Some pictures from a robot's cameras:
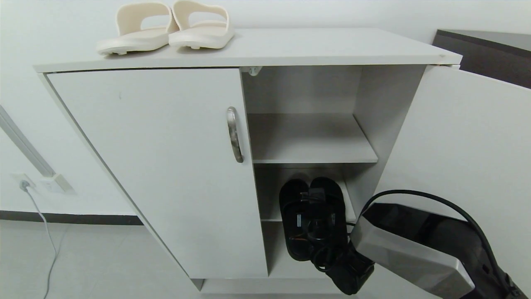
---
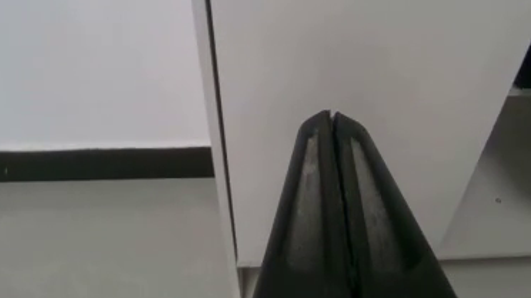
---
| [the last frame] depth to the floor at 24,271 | 578 millimeters |
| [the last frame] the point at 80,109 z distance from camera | 581 millimeters |
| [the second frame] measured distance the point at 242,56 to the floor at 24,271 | 456 millimeters |
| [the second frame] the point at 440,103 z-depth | 313 millimeters |
